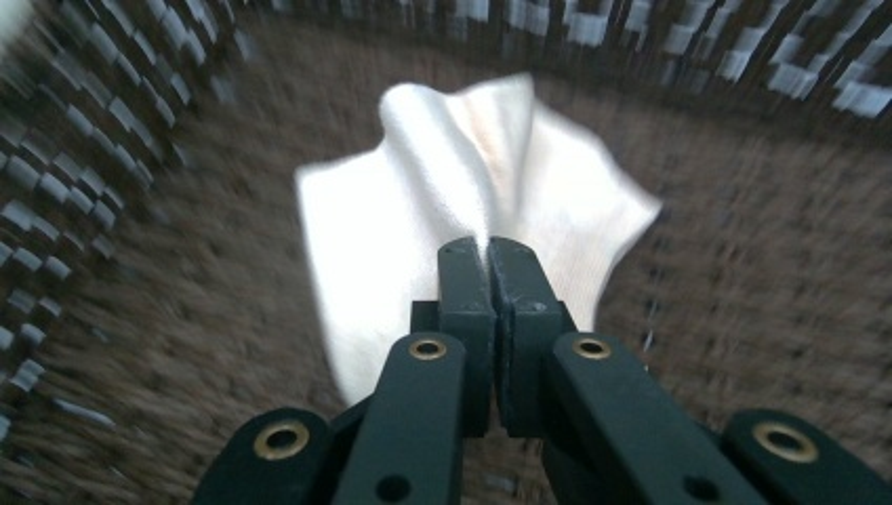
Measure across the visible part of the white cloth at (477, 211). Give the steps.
Actual size ≈ 11.1 cm
Edge pixels: (310, 264), (618, 168)
Size in pixels = √((618 − 310)² + (264 − 168)²) = 323 px
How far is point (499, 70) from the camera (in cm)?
18.4
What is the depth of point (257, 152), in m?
0.174
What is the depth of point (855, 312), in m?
0.144
